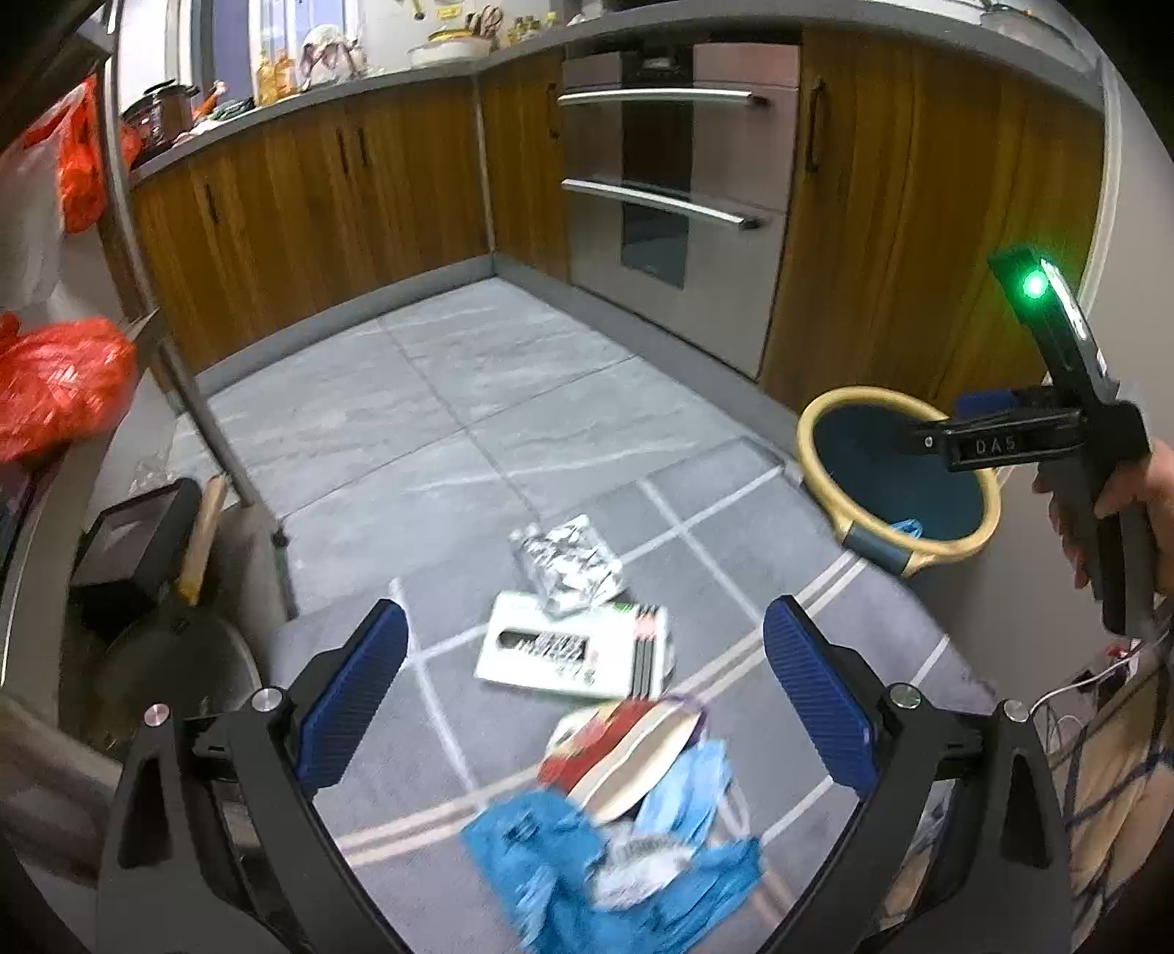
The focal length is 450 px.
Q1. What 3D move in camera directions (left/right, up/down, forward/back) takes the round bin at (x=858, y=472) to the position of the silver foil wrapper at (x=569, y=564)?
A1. Left: 15.6 inches / down: 3.1 inches / back: 7.8 inches

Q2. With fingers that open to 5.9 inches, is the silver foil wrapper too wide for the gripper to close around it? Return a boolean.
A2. False

